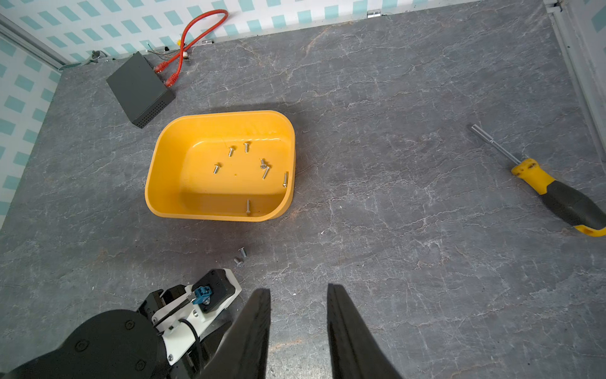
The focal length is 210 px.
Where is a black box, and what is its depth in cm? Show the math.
Location: (139, 90)
Opposite edges: (120, 104), (157, 76)
Size in pixels = √((157 − 120)² + (104 − 76)²) = 46 px
Actual size ≈ 10.0 cm
Depth = focal length × actual size ÷ size in pixels = 210 × 10.0 ÷ 46 = 45.7 cm
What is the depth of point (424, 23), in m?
0.401
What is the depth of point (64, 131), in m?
0.521
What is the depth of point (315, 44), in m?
0.437
